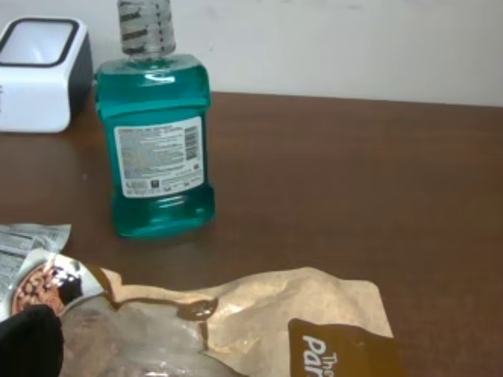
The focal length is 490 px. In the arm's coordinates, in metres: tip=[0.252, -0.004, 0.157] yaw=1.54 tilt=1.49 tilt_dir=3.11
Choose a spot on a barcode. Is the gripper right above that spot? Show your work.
Barcode: at (190, 130)
Going straight down, the gripper lands: below the picture
Gap right in the picture ≈ -0.072 m
Gap up in the picture ≈ 0.241 m
Picture right, in the arm's axes = (cos(yaw), sin(yaw)) = (cos(1.54), sin(1.54)) = (0.031, 1.000)
Picture up, in the arm's axes = (-sin(yaw), cos(yaw)) = (-1.000, 0.031)
Move = gap right × picture right + gap up × picture up = -0.072 × (0.031, 1.000) + 0.241 × (-1.000, 0.031) = (-0.243, -0.065) m
Target = tip + move = (0.252, -0.004) + (-0.243, -0.065) = (0.009, -0.069) m
Length of the move = √((-0.243)² + (-0.065)²) = 0.252 m
Lined up (within 0.02 m)? 0.252 ≥ 0.02, so no
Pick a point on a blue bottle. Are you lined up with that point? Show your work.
Blue bottle: at (153, 84)
Going straight down, the gripper lands: below the picture
Gap right in the picture ≈ -0.091 m
Gap up in the picture ≈ 0.230 m
Picture right, in the arm's axes = (cos(yaw), sin(yaw)) = (cos(1.54), sin(1.54)) = (0.031, 1.000)
Picture up, in the arm's axes = (-sin(yaw), cos(yaw)) = (-1.000, 0.031)
Move = gap right × picture right + gap up × picture up = -0.091 × (0.031, 1.000) + 0.230 × (-1.000, 0.031) = (-0.233, -0.084) m
Target = tip + move = (0.252, -0.004) + (-0.233, -0.084) = (0.019, -0.088) m
Length of the move = √((-0.233)² + (-0.084)²) = 0.248 m
Lined up (within 0.02 m)? 0.248 ≥ 0.02, so no
